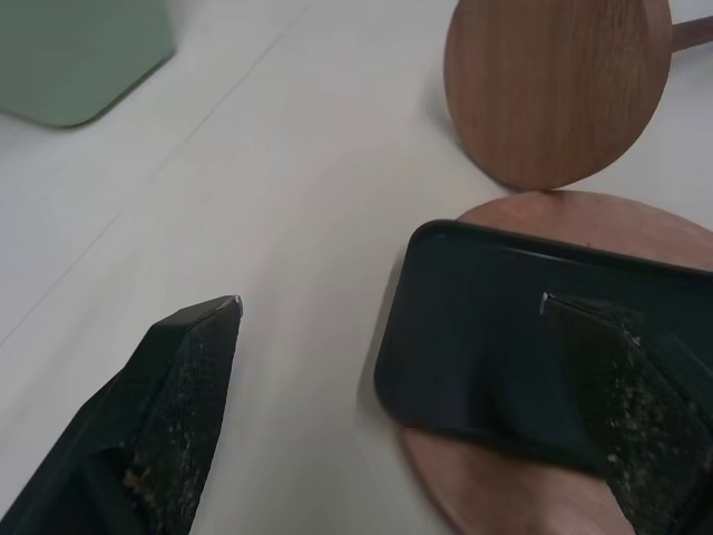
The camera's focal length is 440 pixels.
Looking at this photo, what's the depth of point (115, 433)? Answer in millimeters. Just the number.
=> 57
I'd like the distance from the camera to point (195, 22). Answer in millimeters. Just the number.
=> 286
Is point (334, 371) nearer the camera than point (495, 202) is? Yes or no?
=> Yes.
